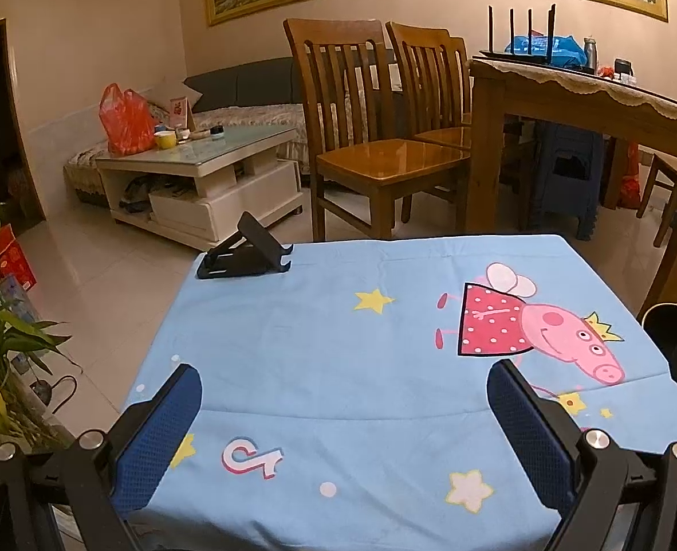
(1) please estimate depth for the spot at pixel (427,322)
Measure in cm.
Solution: 38.9 cm
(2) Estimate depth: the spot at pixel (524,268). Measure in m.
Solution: 0.459 m
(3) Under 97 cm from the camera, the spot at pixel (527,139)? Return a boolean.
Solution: False
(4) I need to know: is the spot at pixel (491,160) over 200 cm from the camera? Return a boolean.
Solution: False
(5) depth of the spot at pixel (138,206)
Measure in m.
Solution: 1.667 m
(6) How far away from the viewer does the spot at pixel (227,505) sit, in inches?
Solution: 8.9 in
